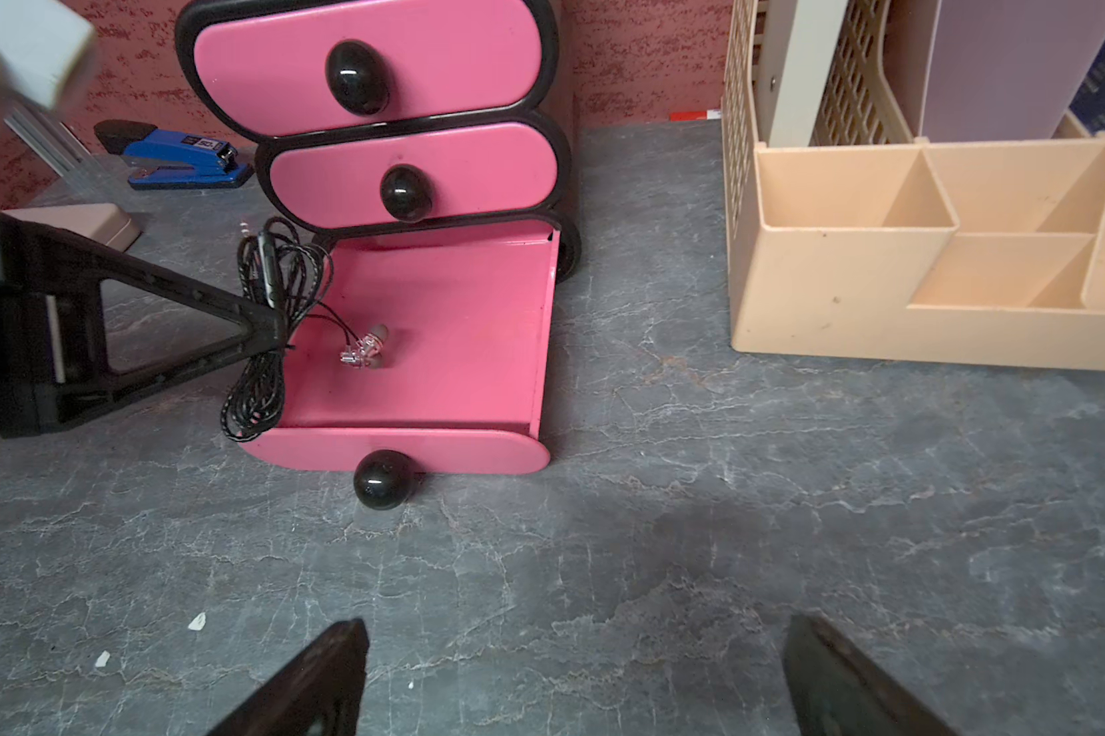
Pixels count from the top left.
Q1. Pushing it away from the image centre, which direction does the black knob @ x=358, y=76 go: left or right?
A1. Left

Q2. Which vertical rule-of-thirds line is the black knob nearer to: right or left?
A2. Left

